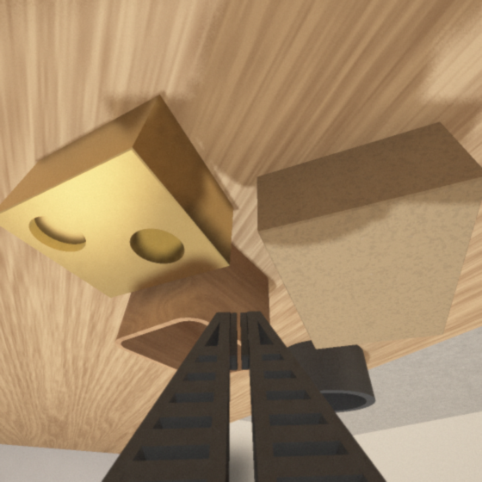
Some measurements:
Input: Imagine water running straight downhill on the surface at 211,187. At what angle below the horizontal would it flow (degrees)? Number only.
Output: 90
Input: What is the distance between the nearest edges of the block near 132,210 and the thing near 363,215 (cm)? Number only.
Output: 2
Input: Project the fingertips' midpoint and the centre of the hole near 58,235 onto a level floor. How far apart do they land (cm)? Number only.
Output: 8
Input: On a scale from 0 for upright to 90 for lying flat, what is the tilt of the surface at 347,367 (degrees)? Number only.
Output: 0
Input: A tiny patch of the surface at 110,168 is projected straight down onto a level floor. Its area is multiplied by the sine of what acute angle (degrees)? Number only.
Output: 90
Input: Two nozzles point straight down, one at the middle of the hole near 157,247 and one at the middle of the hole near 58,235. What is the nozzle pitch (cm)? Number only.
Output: 4
